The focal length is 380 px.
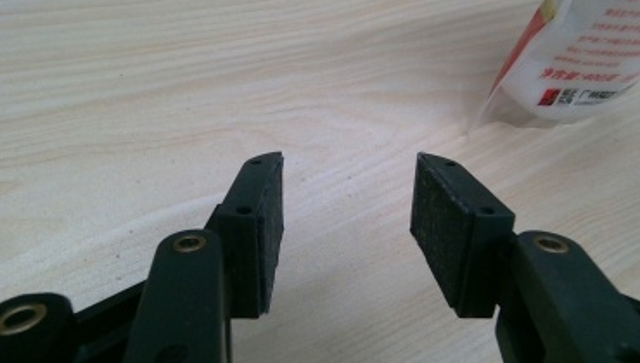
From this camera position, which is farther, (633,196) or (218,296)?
(633,196)

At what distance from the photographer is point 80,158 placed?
14.5 cm

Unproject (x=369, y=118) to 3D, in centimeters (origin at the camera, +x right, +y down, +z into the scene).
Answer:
(2.4, -3.0, 17.9)

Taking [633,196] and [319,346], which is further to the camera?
[633,196]

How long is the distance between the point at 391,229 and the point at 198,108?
0.098 m

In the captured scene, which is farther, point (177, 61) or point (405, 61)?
point (405, 61)

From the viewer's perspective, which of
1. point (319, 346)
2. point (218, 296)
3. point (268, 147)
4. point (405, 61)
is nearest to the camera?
point (218, 296)

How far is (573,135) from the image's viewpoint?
19.5 cm

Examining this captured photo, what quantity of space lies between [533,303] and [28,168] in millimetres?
166

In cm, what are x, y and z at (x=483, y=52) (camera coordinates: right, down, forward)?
(9.6, -7.6, 22.0)

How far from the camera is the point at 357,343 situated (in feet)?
0.411

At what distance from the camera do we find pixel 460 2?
0.797 ft

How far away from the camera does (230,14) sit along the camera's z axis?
20.2 cm

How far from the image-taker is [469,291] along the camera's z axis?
82 millimetres

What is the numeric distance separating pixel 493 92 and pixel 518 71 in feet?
0.047

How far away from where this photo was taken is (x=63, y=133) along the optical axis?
15.0 centimetres

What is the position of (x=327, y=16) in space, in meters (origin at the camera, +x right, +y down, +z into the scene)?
(0.005, -0.094, 0.214)

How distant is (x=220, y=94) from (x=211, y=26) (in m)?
0.047

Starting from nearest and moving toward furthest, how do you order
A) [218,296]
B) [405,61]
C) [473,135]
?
[218,296]
[473,135]
[405,61]

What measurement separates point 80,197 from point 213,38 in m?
0.100

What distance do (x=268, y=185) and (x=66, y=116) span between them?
113 mm

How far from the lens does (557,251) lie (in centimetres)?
7.1

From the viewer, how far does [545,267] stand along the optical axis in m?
0.066
